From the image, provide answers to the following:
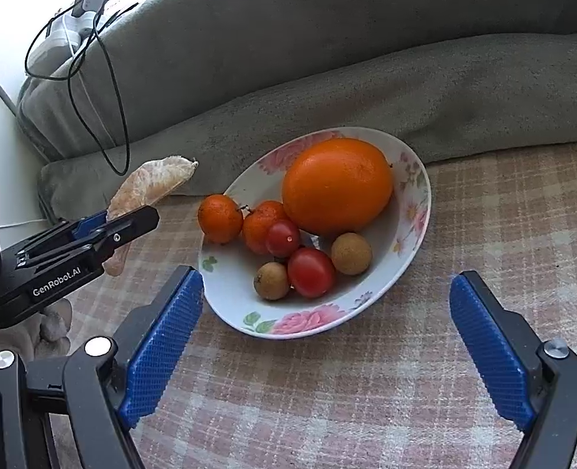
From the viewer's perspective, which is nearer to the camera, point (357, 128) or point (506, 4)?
point (506, 4)

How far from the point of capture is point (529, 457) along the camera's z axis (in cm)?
4.4

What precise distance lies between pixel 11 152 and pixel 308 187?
53.8 cm

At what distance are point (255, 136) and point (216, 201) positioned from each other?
0.269 ft

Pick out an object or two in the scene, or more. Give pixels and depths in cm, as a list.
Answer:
- bowl (409, 228): 21.3 cm

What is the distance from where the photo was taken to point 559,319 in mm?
159

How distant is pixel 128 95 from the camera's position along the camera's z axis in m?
0.362

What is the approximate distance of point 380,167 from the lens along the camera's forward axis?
0.224 metres

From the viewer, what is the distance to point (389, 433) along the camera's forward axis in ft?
0.575

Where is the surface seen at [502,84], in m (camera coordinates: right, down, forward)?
(0.149, -0.100, 0.206)

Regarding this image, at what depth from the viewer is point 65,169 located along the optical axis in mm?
488

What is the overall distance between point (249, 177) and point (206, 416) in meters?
0.200

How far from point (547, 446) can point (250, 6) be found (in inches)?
12.19

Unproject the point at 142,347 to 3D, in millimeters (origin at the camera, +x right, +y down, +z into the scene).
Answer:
(-36, 28, 82)

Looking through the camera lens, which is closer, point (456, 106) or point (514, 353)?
point (514, 353)

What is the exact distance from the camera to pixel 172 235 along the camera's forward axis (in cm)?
37.3

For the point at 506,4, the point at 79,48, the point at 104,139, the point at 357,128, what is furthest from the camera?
the point at 104,139

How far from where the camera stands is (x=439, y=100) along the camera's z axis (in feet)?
0.766
